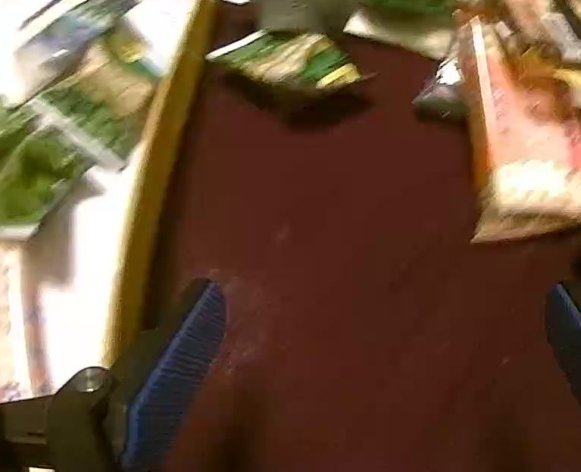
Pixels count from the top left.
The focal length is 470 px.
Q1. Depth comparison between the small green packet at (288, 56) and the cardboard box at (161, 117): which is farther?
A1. It would be the small green packet.

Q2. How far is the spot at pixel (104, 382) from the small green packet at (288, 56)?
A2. About 16.9 cm apart.

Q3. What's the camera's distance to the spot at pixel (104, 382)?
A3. 8.2 cm, roughly.

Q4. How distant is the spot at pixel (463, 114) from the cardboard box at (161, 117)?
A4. About 14.5 cm, straight-line.

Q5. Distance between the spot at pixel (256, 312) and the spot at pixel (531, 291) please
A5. Somewhere around 11.7 cm.

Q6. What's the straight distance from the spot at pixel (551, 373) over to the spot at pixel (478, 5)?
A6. About 18.3 cm.

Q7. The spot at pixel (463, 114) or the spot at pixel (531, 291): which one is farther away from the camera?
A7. The spot at pixel (463, 114) is farther.

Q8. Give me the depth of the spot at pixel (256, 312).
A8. 17.7 cm.

